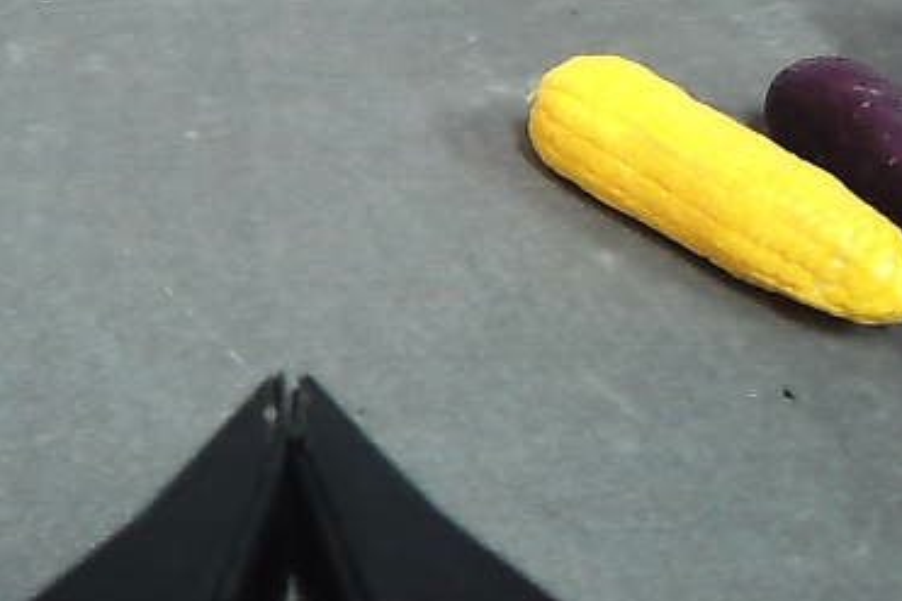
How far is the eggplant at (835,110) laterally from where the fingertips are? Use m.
Right 0.185 m.
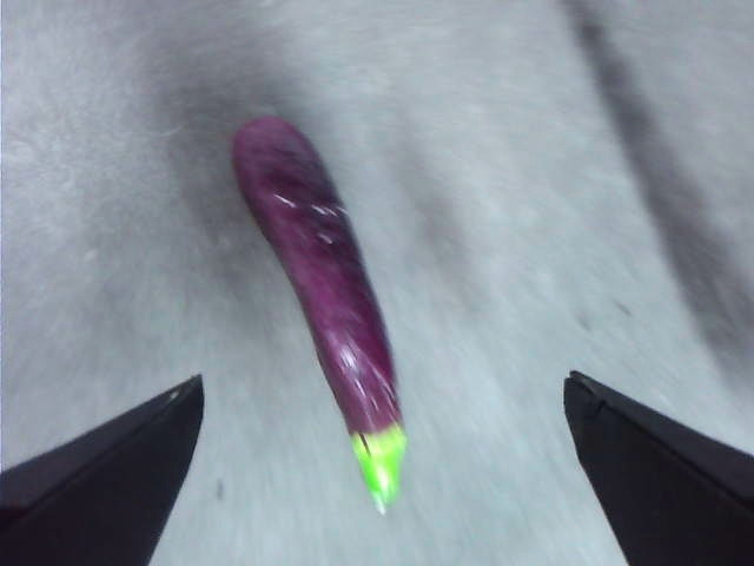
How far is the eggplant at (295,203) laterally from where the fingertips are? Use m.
Left 0.038 m.
